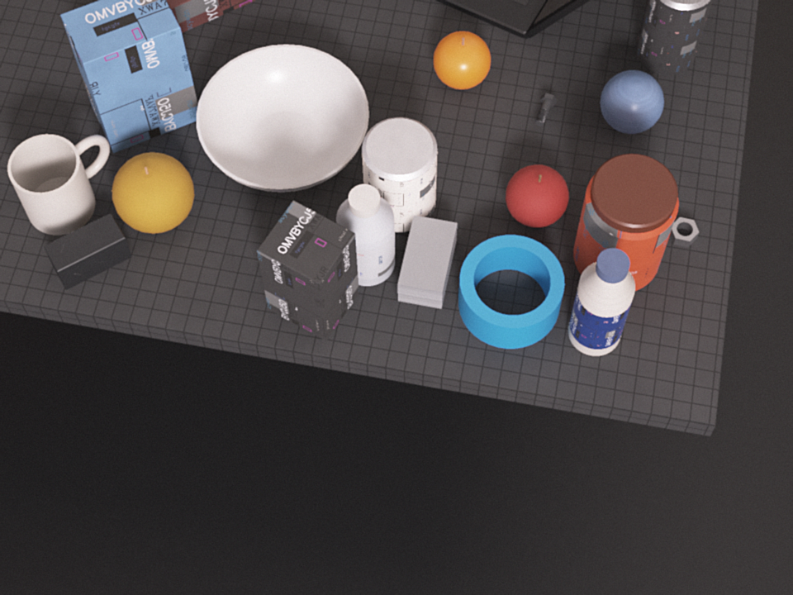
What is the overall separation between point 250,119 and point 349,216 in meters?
0.24

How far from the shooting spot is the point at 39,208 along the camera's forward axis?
4.710ft

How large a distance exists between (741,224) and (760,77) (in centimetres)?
32.4

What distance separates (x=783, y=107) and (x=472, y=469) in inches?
36.41

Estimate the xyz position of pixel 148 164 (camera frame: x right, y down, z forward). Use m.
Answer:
(-0.249, -0.133, 1.433)

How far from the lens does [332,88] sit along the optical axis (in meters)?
1.54

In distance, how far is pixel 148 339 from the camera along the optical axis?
2.44 m

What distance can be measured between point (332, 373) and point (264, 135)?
930mm

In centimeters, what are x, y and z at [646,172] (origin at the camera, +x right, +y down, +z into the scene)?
(23.7, -11.9, 135.3)

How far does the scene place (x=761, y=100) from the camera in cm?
265.3

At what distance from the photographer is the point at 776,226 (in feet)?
8.31

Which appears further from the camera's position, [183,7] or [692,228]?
[183,7]

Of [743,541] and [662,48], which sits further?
[743,541]

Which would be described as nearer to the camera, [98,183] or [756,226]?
[98,183]

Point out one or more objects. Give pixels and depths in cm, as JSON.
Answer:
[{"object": "jar", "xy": [628, 214], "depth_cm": 133.3}, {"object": "box", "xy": [133, 68], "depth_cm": 142.3}]

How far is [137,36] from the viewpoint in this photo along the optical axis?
1.40 m

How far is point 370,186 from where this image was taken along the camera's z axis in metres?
1.36

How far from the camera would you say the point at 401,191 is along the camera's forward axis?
1.40 meters
